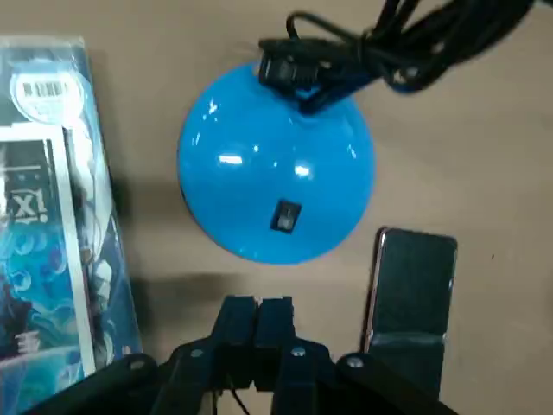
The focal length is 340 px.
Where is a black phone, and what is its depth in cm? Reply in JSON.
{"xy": [410, 285], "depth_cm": 26.1}
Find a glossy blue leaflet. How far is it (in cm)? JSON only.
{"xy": [43, 216], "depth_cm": 18.0}
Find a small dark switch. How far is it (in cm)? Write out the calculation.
Location: (283, 214)
Edge pixels: (281, 231), (290, 201)
Span in the image = √((290 - 281)² + (231 - 201)²) = 31 px
Real span ≈ 1.9 cm
Depth = focal length × real span / span in the image = 340 × 1.9 / 31 = 20.8 cm
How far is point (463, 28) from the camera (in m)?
0.077
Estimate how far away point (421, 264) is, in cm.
26.4
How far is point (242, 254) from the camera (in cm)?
22.0
